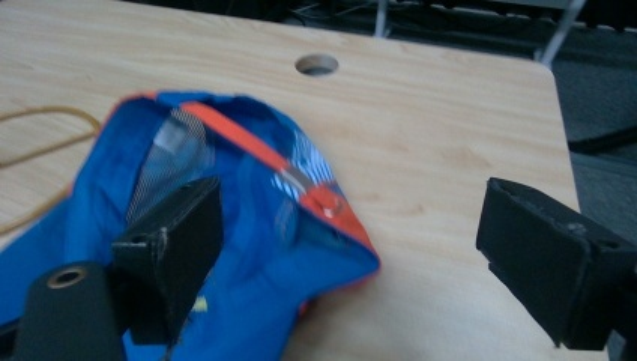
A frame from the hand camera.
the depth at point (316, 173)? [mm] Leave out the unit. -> 227
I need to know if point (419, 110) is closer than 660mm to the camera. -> yes
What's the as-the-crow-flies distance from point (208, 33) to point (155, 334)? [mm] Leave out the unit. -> 446
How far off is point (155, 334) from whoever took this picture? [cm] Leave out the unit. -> 6.7
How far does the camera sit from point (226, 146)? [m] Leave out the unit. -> 0.253
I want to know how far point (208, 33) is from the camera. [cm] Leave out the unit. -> 43.4
